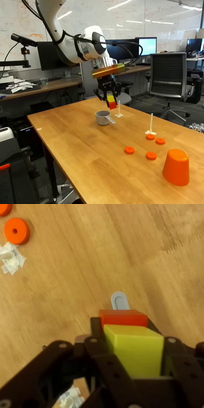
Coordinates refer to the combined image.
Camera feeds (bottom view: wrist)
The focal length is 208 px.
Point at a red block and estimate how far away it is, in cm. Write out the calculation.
Pixel: (123, 318)
Edge pixels: (100, 319), (148, 317)
Apparent span = sqrt((148 - 100)^2 + (319 - 317)^2) = 48 px
Real span ≈ 3.6 cm
Distance from the camera = focal length * real span / apparent span = 208 * 3.6 / 48 = 15.6 cm
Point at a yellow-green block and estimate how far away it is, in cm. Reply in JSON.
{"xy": [140, 351], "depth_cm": 11.7}
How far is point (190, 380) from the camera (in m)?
0.085
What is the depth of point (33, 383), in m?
0.089
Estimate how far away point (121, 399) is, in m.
0.073
